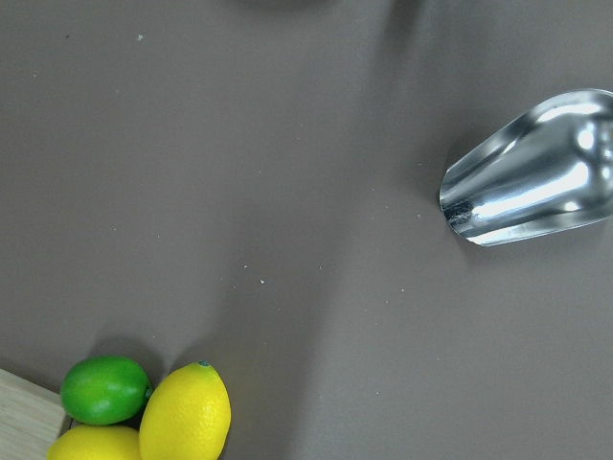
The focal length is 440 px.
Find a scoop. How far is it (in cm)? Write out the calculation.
Position in the image: (537, 179)
Edges: (518, 117), (546, 234)
Span in the image = sqrt((546 - 518)^2 + (234 - 117)^2) = 120 px
True span ≈ 9.3 cm
Depth = focal length * true span / span in the image = 440 * 9.3 / 120 = 34.1 cm
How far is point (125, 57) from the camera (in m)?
0.403
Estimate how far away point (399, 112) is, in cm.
37.5
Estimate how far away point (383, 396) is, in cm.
36.6
